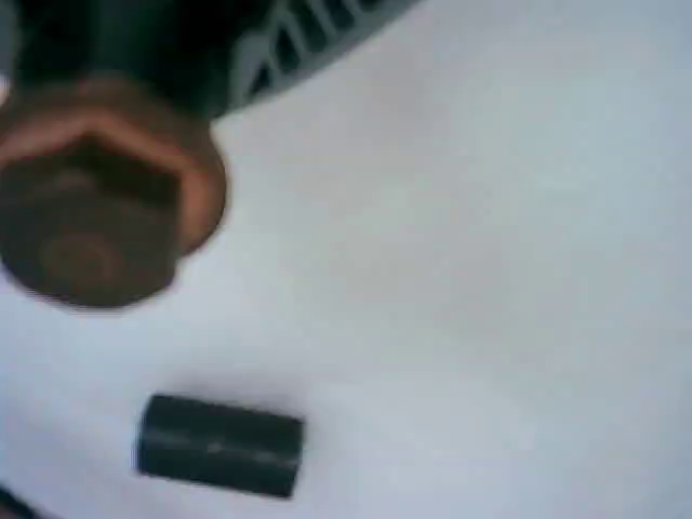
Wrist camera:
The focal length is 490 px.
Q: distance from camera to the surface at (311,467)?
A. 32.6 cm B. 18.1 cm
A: B
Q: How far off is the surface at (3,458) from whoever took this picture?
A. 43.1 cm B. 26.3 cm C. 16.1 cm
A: C
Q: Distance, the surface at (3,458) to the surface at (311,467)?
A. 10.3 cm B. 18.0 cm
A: A
